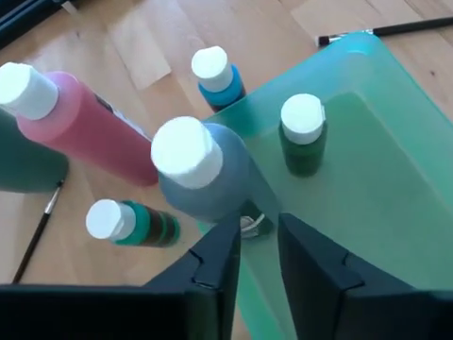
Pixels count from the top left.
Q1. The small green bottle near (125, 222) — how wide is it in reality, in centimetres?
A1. It measures about 3.1 centimetres.

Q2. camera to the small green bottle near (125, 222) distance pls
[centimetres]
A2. It's roughly 20.8 centimetres from the lens.

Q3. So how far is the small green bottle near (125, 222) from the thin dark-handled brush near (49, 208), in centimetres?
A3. Estimated: 17.6 centimetres.

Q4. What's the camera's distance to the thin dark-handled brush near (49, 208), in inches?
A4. Roughly 13.1 inches.

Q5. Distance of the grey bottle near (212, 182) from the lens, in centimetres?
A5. Somewhere near 13.7 centimetres.

